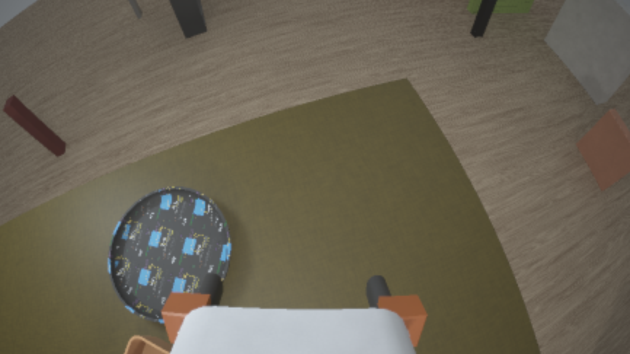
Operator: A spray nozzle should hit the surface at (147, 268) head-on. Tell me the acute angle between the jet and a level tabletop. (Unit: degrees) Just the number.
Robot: 90
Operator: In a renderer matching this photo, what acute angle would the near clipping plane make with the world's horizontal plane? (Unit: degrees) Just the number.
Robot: 27
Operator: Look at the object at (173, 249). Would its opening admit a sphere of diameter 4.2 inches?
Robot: Yes
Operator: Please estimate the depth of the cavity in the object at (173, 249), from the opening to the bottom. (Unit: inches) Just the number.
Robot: 0.6
